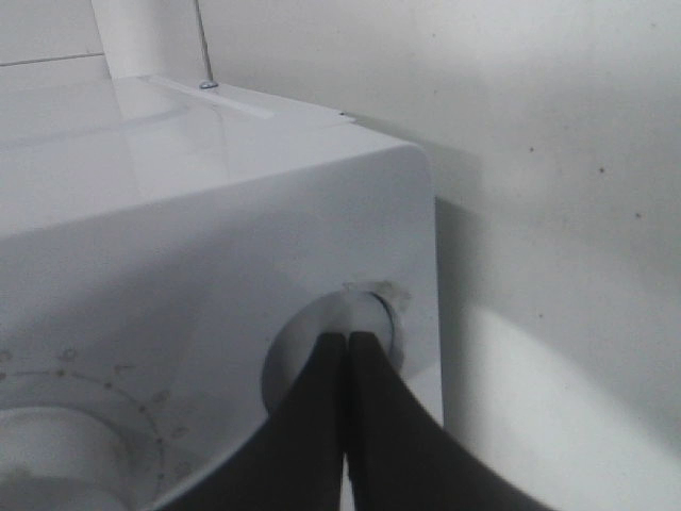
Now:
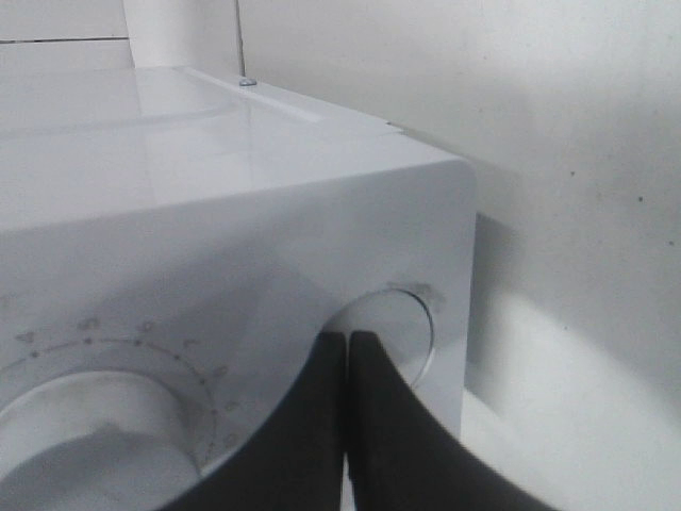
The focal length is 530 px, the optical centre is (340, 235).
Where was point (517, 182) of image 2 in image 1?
[478, 164]
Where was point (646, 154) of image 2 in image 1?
[603, 121]
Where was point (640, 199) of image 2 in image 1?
[601, 171]
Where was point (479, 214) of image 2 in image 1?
[444, 202]
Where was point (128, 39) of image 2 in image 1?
[104, 55]
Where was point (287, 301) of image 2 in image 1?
[230, 314]
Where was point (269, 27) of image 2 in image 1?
[228, 27]
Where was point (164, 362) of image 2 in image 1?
[94, 392]
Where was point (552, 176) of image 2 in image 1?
[511, 154]
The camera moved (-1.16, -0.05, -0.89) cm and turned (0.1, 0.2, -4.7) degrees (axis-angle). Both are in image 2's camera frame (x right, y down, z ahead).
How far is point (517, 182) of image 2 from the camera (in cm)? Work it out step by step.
In image 1: (478, 164)
Lens distortion: small
Corrected for the turn = (478, 164) rotated by (-0.1, -0.2, 4.7) degrees = (481, 176)
Parallax in x = 481 − 517 = -36 px
Pixels from centre = 481 − 340 = 141 px
Depth = (focal length × move right − pixels from centre × move ahead) / parallax = (530 × (-1.16) − 141 × (-0.89)) / (-36) = (-614.8 − (-125.49)) / (-36) = -489.31 / (-36) = 13.6 cm
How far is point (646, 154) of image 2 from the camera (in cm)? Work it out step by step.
In image 1: (603, 121)
Lens distortion: small
Corrected for the turn = (603, 121) rotated by (-0.1, -0.2, 4.7) degrees = (609, 144)
Parallax in x = 609 − 646 = -37 px
Pixels from centre = 609 − 340 = 269 px
Depth = (focal length × move right − pixels from centre × move ahead) / parallax = (530 × (-1.16) − 269 × (-0.89)) / (-37) = (-614.8 − (-239.41)) / (-37) = -375.39 / (-37) = 10.1 cm
